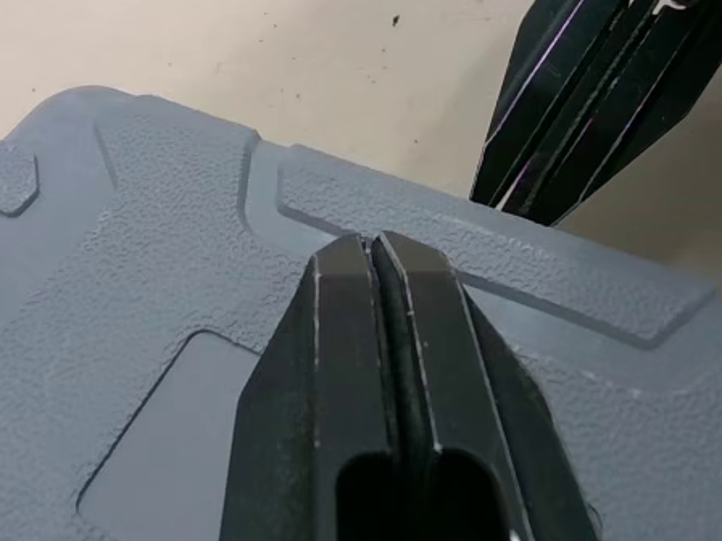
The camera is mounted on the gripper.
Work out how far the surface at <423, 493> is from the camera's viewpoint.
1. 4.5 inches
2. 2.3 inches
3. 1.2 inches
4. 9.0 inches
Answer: 2. 2.3 inches
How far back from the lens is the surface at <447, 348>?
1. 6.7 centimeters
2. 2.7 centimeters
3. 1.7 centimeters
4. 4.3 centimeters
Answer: 1. 6.7 centimeters
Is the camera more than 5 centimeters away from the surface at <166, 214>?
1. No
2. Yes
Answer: 2. Yes
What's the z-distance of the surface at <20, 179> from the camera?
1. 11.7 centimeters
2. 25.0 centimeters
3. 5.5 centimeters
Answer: 1. 11.7 centimeters
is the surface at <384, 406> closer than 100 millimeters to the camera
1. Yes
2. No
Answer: 1. Yes
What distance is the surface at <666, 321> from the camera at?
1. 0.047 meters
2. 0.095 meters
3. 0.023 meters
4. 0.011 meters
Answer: 2. 0.095 meters
